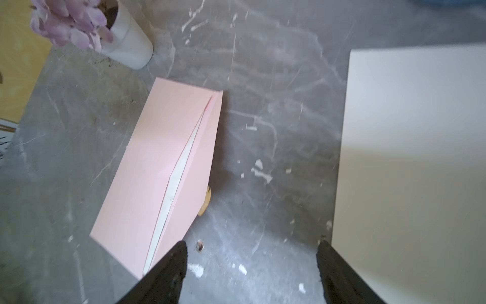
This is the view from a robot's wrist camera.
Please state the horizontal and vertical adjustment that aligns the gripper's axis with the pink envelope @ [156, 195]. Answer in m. Move 0.115 m left and 0.050 m down.
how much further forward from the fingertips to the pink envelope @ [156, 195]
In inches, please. Something like 4.0 in.
